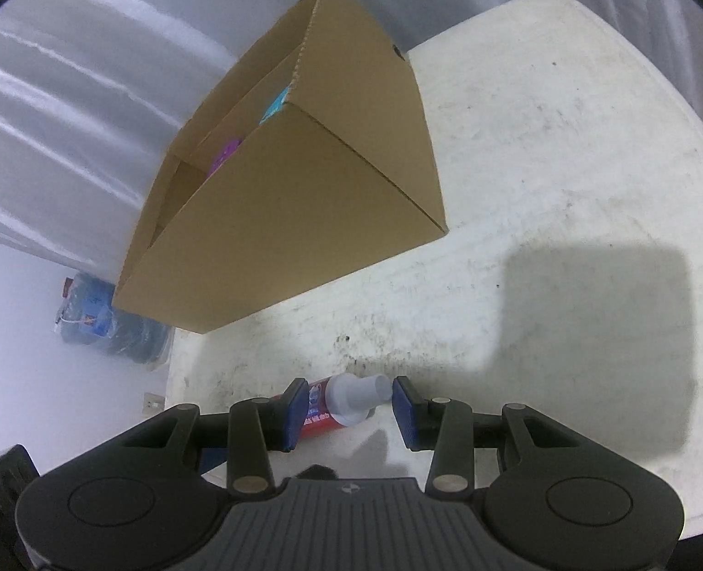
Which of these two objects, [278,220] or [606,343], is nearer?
[606,343]

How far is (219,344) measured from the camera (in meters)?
0.309

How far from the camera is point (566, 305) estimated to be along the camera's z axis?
0.403ft

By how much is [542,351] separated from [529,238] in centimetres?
5.3

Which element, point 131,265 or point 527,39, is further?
point 131,265

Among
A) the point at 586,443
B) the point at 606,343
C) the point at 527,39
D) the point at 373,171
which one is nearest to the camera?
the point at 586,443

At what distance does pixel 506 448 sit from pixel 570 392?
59 millimetres

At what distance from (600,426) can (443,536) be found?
96mm

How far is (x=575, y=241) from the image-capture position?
12.8 cm

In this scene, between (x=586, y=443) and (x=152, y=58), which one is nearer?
(x=586, y=443)

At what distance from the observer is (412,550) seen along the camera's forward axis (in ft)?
0.127

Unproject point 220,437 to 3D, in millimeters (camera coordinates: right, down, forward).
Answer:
(-34, 39, 79)

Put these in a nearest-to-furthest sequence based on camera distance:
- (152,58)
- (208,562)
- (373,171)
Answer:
(208,562)
(373,171)
(152,58)

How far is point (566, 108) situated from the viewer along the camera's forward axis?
14.7 cm

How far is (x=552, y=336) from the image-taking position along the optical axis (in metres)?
0.123

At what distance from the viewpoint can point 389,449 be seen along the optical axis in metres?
0.155

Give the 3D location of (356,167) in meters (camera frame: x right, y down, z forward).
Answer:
(0.002, -0.049, 0.138)

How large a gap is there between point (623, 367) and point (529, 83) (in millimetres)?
173

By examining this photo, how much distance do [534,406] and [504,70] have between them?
0.210 meters

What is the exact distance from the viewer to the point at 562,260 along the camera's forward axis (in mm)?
130

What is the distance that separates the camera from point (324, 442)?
184mm

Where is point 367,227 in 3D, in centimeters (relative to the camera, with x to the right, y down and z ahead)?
(0.8, -3.0, 17.5)

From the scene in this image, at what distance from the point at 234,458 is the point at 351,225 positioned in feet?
0.429
